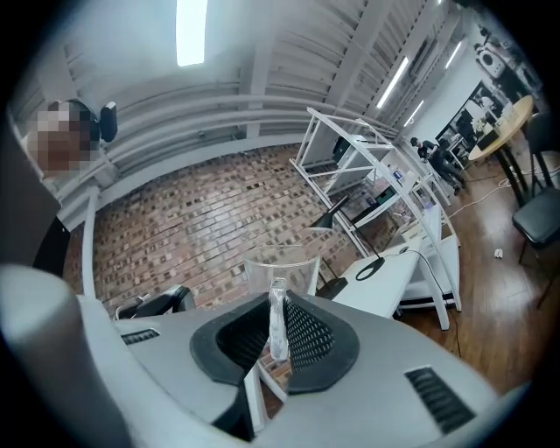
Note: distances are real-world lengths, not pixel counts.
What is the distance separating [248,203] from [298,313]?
1.16 metres

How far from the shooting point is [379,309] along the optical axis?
0.38 metres

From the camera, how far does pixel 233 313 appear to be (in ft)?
0.23

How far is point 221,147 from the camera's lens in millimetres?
1438

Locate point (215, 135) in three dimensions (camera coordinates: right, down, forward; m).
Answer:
(-0.971, -1.354, 1.669)

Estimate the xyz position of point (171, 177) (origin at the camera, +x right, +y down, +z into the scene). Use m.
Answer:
(-1.124, -0.493, 1.113)

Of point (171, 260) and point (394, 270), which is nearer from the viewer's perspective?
point (394, 270)

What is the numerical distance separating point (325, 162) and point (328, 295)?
1.64 m

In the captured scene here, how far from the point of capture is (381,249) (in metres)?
1.29

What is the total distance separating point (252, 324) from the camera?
0.08 metres

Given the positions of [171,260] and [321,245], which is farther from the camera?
[321,245]

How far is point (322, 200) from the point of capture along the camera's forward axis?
1383mm

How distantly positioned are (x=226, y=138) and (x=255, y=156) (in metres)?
0.85

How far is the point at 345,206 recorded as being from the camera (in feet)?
4.72

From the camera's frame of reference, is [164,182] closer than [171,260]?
No

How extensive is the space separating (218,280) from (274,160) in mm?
1400

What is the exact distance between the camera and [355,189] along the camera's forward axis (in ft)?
5.38

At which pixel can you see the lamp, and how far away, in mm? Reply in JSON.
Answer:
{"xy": [324, 220], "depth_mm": 812}
